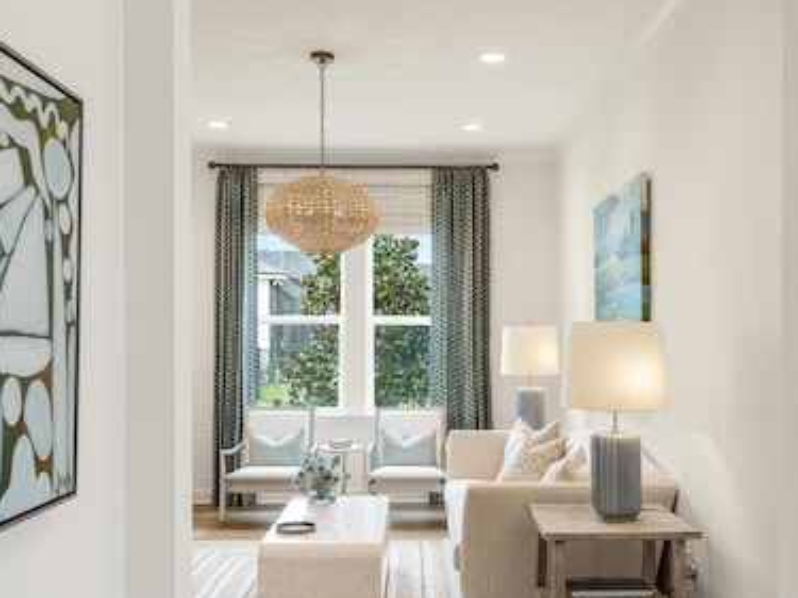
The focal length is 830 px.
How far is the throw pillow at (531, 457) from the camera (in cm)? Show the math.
Opposite edges: (499, 473), (563, 455)
Real size ≈ 34.3 cm
Size in the image = √((563 − 499)² + (473 − 455)²) = 66 px
Distance from the camera = focal length × real size / size in the image = 830 × 34.3 / 66 = 431.3 cm
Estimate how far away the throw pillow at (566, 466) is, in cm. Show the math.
Opposite edges: (544, 474), (589, 474)
Real size ≈ 21.1 cm
Size in the image = 589 − 544 = 45 px
Distance from the camera = focal length × real size / size in the image = 830 × 21.1 / 45 = 389.2 cm
